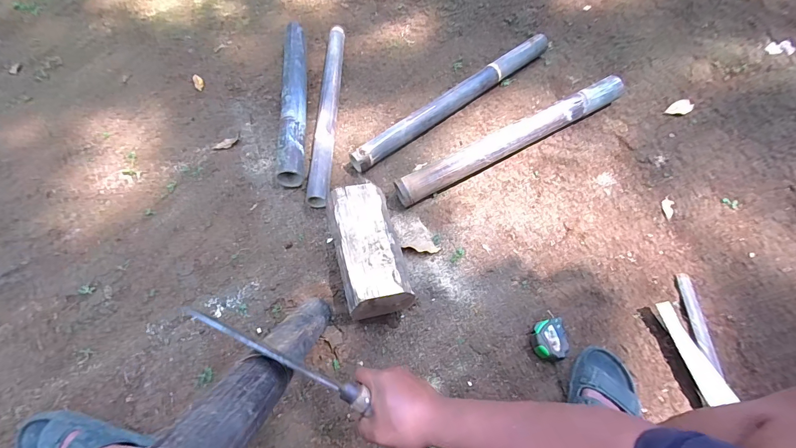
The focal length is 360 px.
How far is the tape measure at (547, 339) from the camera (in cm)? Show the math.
Edge pixels: (551, 317), (551, 361)
Real size: about 8.8 cm
Apparent size = 361 - 317 = 44 px
Depth = focal length * real size / apparent size = 360 * 8.8 / 44 = 72.0 cm
